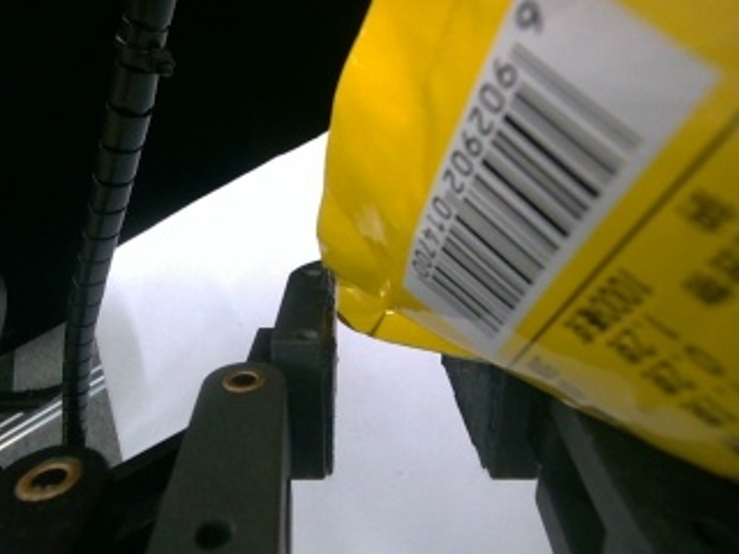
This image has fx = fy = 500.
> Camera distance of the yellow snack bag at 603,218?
5.6 centimetres.
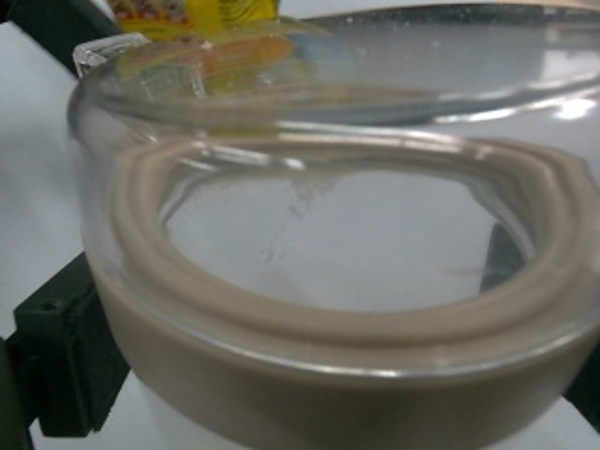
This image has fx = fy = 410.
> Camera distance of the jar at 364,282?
17.1 centimetres.
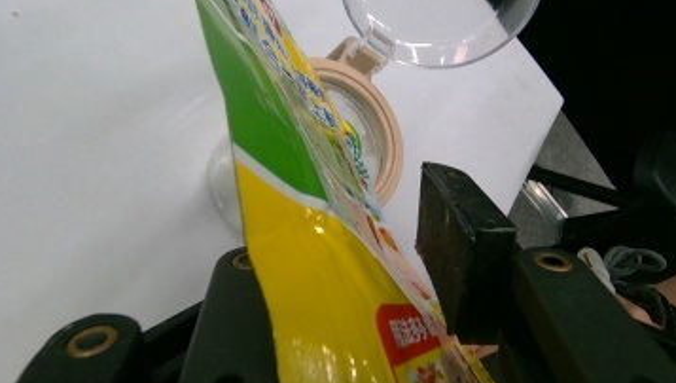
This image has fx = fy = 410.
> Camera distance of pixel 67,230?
21.0 centimetres.
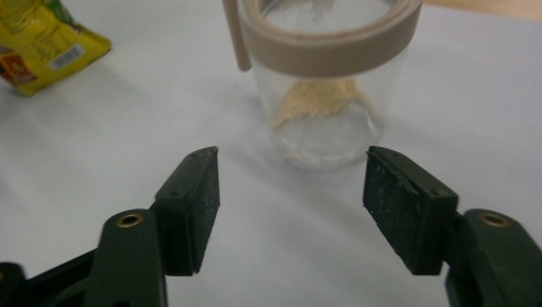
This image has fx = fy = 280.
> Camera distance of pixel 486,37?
21.9 centimetres.
